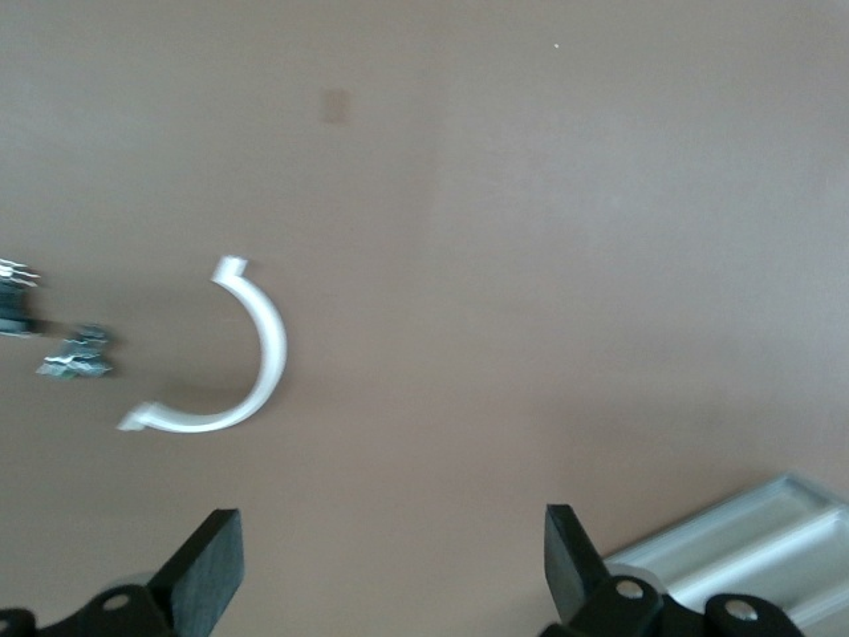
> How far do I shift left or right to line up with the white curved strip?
Measured sideways from the fingers, the position of the white curved strip is 25.8 cm left.
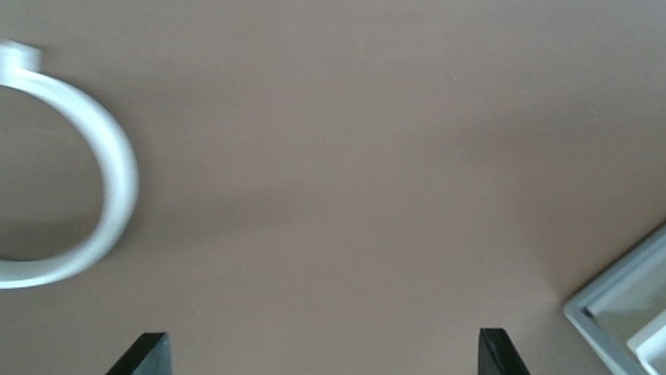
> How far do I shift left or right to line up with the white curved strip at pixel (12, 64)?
Measured sideways from the fingers, the position of the white curved strip at pixel (12, 64) is 22.4 cm left.
